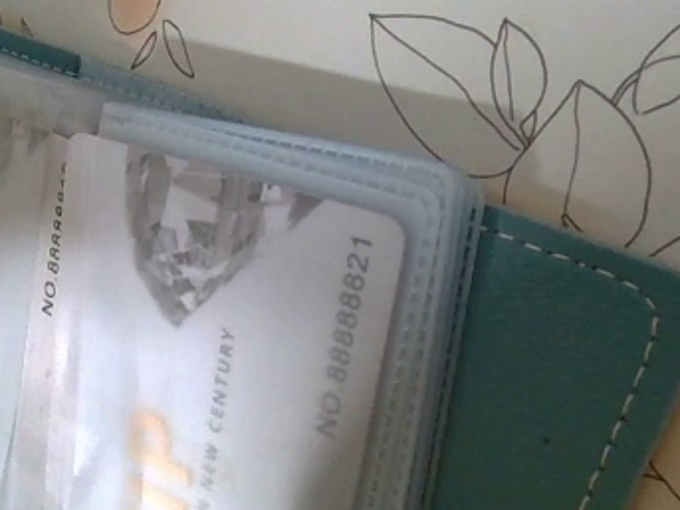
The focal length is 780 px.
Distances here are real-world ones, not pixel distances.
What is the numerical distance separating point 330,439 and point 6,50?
0.315ft

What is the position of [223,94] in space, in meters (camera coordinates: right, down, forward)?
(-0.017, -0.023, 0.112)

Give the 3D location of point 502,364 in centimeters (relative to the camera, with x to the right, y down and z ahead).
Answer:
(1.8, 1.2, 8.4)

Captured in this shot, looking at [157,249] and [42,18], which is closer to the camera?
[157,249]

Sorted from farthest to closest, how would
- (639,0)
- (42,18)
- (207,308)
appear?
(42,18)
(207,308)
(639,0)

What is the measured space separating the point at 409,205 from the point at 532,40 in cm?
2.2

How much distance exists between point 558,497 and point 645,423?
1.2cm

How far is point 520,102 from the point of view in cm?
8.6

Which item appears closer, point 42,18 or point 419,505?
point 419,505

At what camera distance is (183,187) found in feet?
0.328

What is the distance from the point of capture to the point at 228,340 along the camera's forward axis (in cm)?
9.8

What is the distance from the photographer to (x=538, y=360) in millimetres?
83

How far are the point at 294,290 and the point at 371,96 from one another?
26mm

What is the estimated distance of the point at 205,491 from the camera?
0.336ft

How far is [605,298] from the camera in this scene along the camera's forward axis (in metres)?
0.079

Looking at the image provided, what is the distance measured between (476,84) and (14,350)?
87mm

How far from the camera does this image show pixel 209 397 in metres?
0.100

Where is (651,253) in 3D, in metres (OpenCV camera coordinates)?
(0.031, 0.000, 0.078)

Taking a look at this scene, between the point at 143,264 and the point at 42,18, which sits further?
the point at 42,18

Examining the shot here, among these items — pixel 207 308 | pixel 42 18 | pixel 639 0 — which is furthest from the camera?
pixel 42 18

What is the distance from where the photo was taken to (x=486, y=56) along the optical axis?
8.8 centimetres

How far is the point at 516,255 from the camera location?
0.083 m

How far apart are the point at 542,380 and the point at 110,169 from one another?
0.212ft
